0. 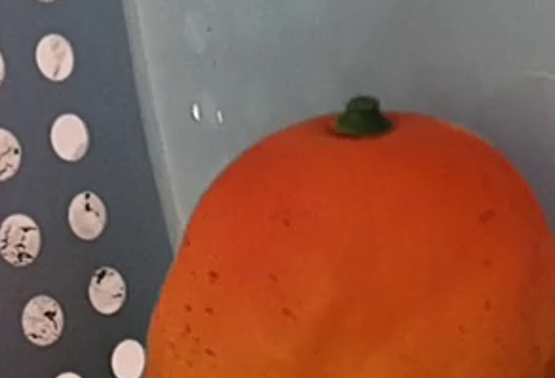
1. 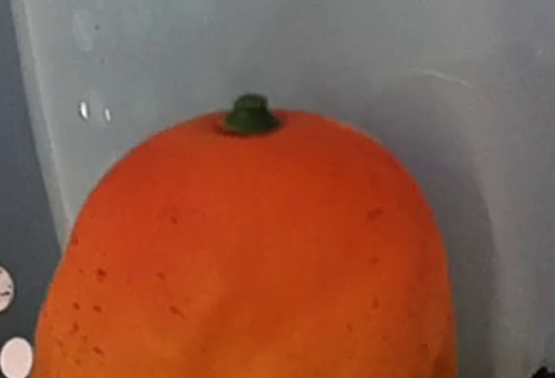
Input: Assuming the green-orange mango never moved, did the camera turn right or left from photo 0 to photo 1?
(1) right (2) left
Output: (1)
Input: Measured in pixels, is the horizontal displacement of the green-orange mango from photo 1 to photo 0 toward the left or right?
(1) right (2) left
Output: (1)
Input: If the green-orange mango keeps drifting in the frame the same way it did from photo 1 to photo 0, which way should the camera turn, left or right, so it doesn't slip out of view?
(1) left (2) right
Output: (2)
